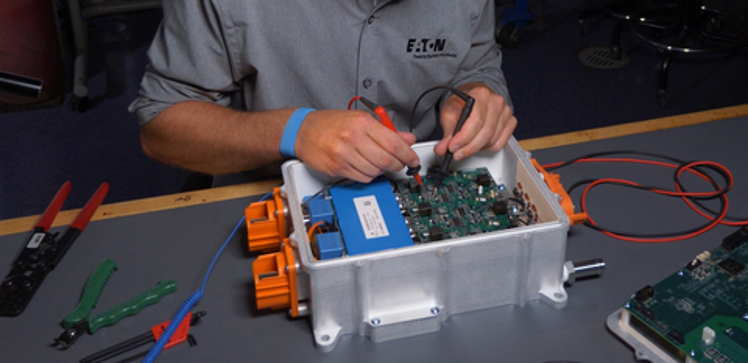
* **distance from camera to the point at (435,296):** 1144 mm.
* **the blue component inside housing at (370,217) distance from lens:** 1183 mm.
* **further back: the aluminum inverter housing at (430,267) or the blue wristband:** The blue wristband.
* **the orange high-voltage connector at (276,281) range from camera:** 1128 mm.
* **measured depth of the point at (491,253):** 1123 mm.
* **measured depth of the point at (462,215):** 1206 mm.
